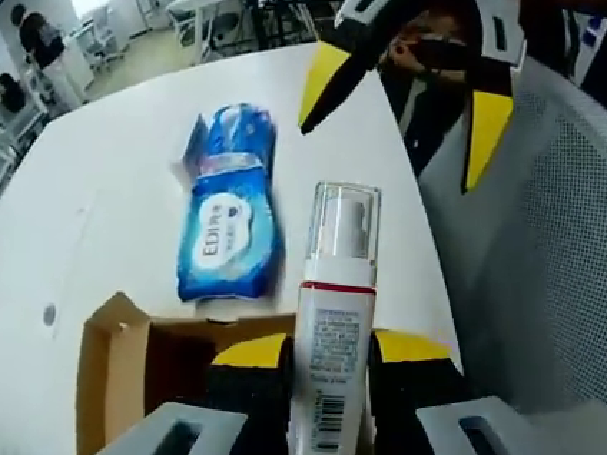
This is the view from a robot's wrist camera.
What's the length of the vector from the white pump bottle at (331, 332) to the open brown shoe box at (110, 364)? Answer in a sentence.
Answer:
The white pump bottle at (331, 332) and the open brown shoe box at (110, 364) sit about 34.8cm from each other.
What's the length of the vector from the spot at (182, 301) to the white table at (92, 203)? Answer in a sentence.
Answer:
The spot at (182, 301) and the white table at (92, 203) sit about 33.9cm from each other.
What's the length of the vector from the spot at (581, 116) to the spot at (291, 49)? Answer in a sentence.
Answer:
The spot at (581, 116) and the spot at (291, 49) sit about 68.3cm from each other.
